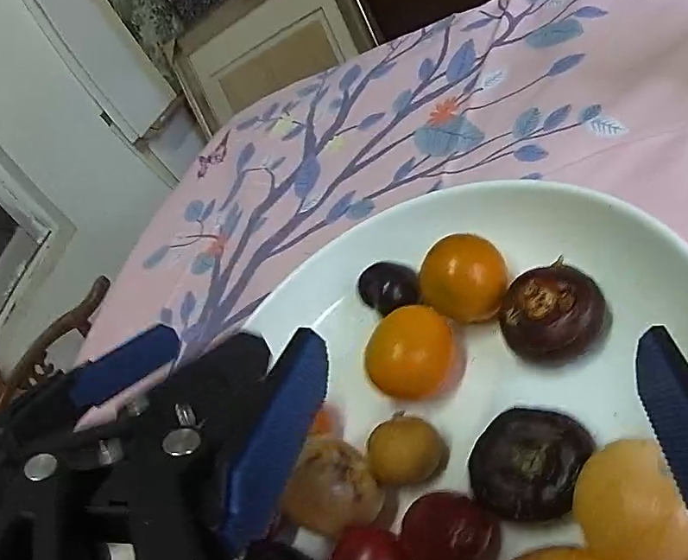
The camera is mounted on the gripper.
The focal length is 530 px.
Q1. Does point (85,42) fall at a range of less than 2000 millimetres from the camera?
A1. yes

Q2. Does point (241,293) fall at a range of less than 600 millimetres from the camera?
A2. yes

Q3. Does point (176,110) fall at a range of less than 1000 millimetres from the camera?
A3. no

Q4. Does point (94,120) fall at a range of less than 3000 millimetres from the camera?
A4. yes

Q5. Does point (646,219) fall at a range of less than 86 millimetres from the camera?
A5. no

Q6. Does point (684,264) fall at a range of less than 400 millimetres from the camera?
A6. yes

